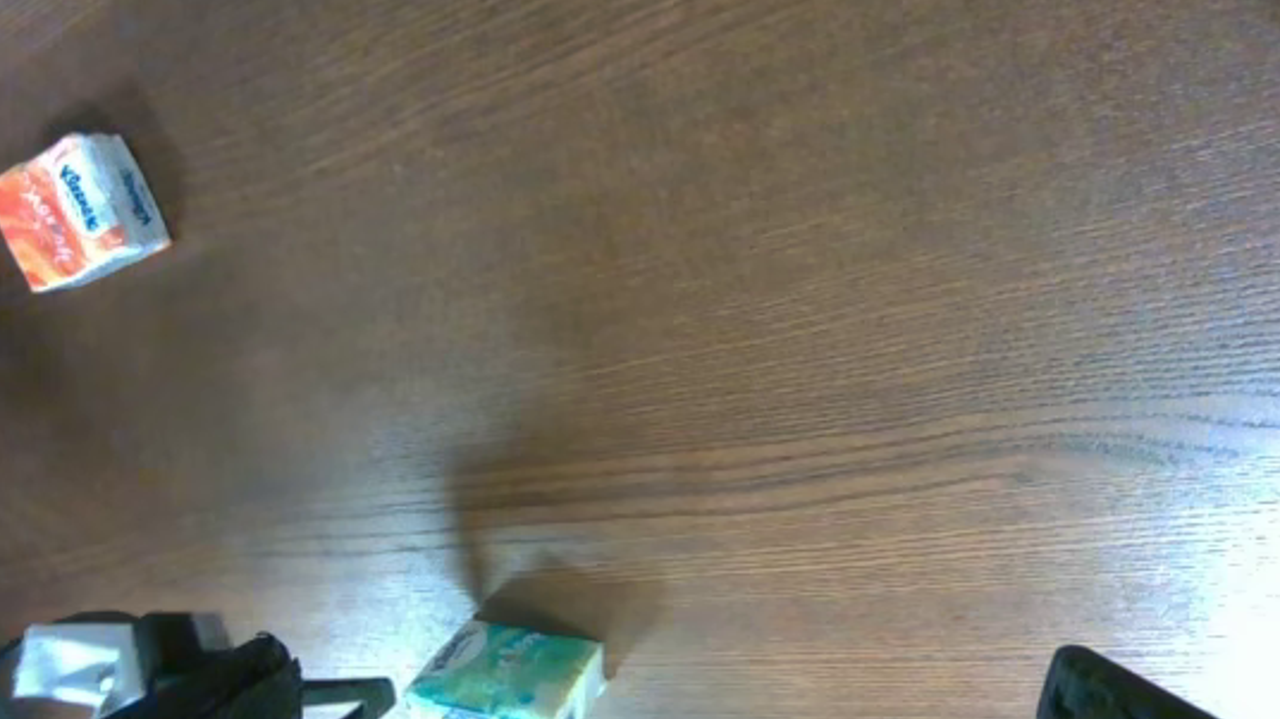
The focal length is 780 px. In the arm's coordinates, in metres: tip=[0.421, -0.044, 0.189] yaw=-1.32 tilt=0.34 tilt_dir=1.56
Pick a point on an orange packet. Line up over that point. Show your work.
Orange packet: at (70, 201)
Spot straight below the gripper: (855, 322)
Gap right in the picture ≈ -0.345 m
Gap up in the picture ≈ 0.032 m
Picture right, in the arm's axes = (cos(yaw), sin(yaw)) = (cos(-1.32), sin(-1.32)) = (0.248, -0.969)
Picture up, in the arm's axes = (-sin(yaw), cos(yaw)) = (0.969, 0.248)
Move = gap right × picture right + gap up × picture up = -0.345 × (0.248, -0.969) + 0.032 × (0.969, 0.248) = (-0.055, 0.342) m
Goal = tip + move = (0.421, -0.044) + (-0.055, 0.342) = (0.366, 0.298) m
Length of the move = √((-0.055)² + 0.342²) = 0.346 m
Lined up already (within 0.02 m)? 0.346 ≥ 0.02, so no
